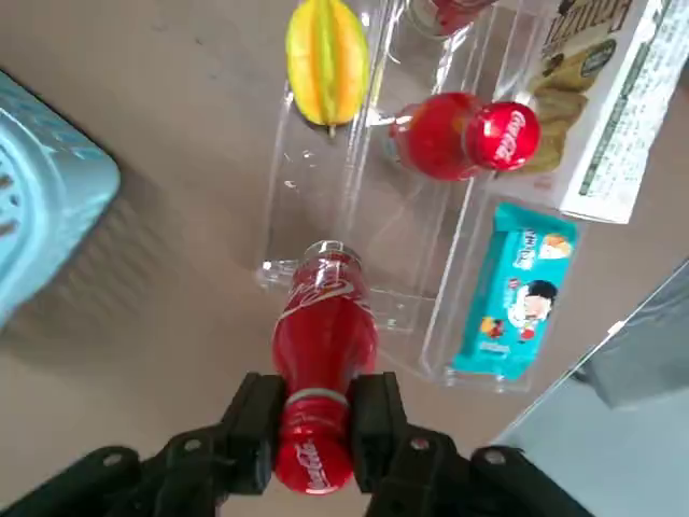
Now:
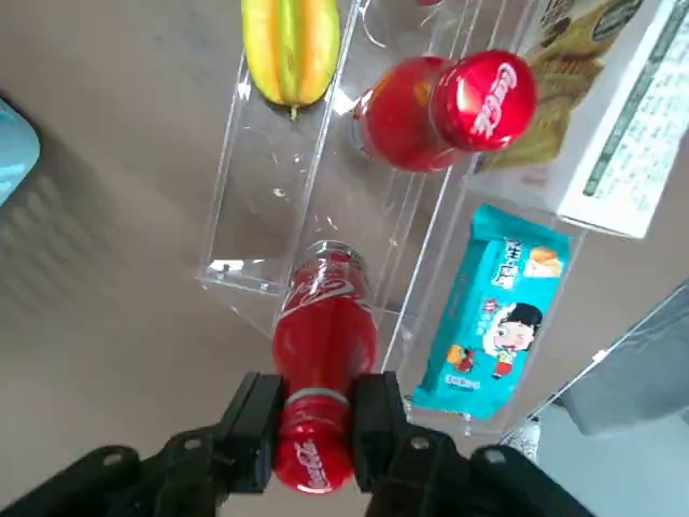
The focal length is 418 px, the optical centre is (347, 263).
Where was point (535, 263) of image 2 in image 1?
[549, 246]
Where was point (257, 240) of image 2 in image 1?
[304, 242]
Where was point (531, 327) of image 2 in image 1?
[548, 299]
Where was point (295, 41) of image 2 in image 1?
[333, 73]
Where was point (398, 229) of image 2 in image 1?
[430, 226]
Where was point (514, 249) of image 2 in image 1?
[530, 237]
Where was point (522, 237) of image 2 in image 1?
[536, 227]
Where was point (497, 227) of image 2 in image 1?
[515, 220]
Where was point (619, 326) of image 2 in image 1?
[632, 299]
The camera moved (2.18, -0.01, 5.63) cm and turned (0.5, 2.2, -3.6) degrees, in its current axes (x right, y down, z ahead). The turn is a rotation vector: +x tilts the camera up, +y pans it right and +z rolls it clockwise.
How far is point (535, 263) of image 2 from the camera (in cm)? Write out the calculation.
Match in image 1: (549, 246)
Lens distortion: small
With the camera's turn undone = (549, 246) rotated by (-0.5, -2.2, 3.6) degrees = (530, 262)
Disparity in x = 530 − 535 = -5 px, too small to triangulate
Estimated depth ≈ 21.4 cm
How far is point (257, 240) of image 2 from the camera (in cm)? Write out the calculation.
Match in image 1: (304, 242)
Lens distortion: small
With the camera's turn undone = (304, 242) rotated by (-0.5, -2.2, 3.6) degrees = (289, 242)
Disparity in x = 289 − 257 = 32 px
Pixels from centre = 289 − 347 = -58 px
Depth = (focal length × move right − pixels from centre × move ahead) / disparity = (418 × 2.18 − (-58) × 5.63) / 32 = (911.24 − (-326.54)) / 32 = 1237.78 / 32 = 38.7 cm
